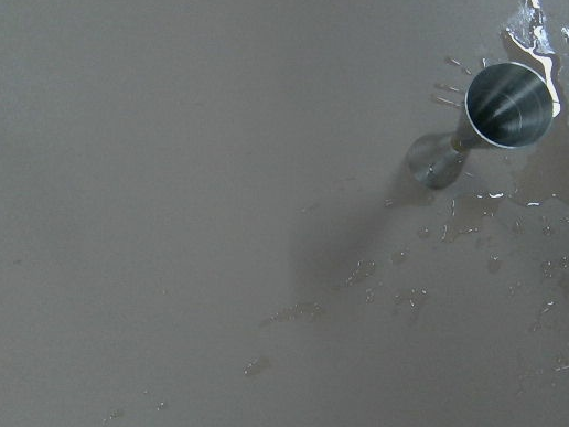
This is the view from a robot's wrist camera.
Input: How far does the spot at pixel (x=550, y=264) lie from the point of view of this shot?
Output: Approximately 14.7 inches.
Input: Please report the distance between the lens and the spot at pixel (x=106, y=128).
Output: Roughly 14.6 inches from the viewpoint.
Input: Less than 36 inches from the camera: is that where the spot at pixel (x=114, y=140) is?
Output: Yes
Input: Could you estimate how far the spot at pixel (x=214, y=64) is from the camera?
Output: About 15.1 inches.
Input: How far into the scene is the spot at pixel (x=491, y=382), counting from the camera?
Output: Roughly 14.0 inches from the viewpoint.
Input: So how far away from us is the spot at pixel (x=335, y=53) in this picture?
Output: The camera is 15.4 inches from the spot at pixel (x=335, y=53).
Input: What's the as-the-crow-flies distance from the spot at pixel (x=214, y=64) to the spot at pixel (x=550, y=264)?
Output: roughly 11.3 inches
